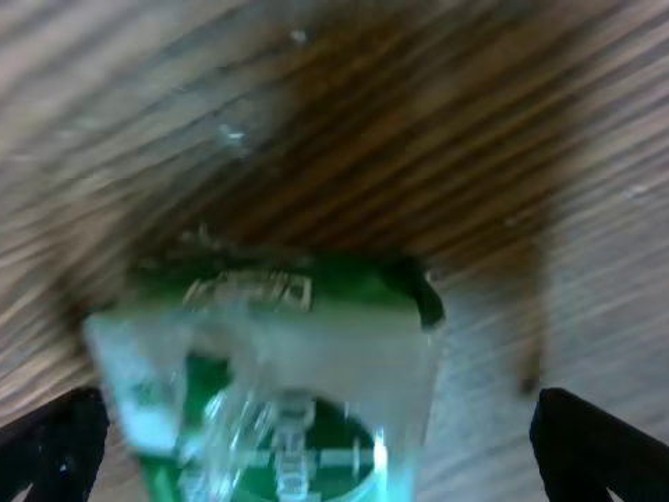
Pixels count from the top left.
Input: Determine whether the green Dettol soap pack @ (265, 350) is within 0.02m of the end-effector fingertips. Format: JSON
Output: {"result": false}
